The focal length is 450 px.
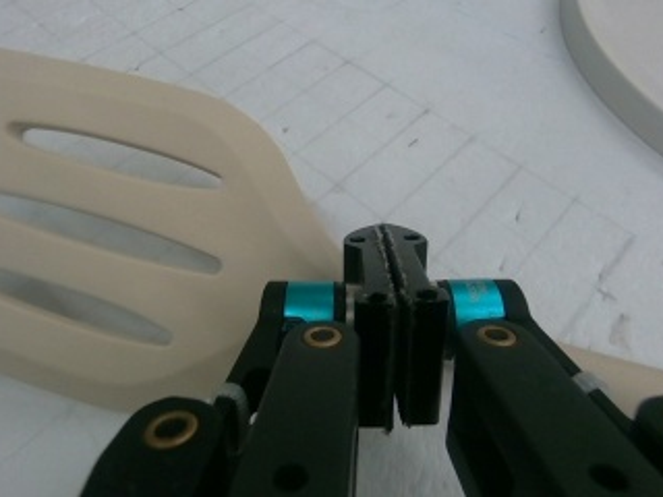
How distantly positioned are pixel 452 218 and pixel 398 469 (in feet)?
0.240

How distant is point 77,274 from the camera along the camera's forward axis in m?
0.104

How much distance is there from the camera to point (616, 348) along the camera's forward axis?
117 millimetres

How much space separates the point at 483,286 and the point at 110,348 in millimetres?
84

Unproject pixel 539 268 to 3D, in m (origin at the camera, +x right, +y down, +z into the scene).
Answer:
(0.060, 0.006, 0.130)

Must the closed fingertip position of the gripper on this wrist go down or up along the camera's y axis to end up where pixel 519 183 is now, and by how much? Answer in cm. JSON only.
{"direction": "up", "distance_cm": 2.8}

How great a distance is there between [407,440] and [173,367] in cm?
5.6

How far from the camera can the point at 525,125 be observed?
0.159 metres

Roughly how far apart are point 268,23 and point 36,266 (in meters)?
0.135

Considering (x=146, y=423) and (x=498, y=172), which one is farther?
(x=498, y=172)

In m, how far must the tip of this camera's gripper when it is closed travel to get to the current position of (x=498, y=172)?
0.066

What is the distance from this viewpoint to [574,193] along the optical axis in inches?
5.65

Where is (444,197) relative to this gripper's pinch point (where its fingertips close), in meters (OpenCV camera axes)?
(0.027, -0.022, 0.030)

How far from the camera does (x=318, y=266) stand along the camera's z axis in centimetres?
11.3

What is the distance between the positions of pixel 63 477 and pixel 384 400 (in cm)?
7.9

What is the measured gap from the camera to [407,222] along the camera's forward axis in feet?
0.452

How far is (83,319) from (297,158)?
0.080 m

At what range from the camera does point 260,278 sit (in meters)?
0.104

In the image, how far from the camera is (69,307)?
4.88 inches

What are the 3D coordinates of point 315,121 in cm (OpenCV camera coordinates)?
(-0.5, -4.5, 16.0)

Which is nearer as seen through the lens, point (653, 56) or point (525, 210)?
point (525, 210)

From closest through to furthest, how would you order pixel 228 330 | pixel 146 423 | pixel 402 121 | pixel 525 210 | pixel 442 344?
pixel 146 423, pixel 442 344, pixel 228 330, pixel 525 210, pixel 402 121

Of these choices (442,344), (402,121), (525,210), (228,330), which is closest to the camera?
(442,344)

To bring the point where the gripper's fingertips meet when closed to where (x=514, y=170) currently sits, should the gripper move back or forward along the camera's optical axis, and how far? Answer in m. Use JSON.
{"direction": "forward", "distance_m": 0.036}

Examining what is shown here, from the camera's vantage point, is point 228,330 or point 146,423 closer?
point 146,423

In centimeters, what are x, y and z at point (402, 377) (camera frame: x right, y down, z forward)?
(1.2, 2.2, 7.8)

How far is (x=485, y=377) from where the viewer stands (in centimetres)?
6.1
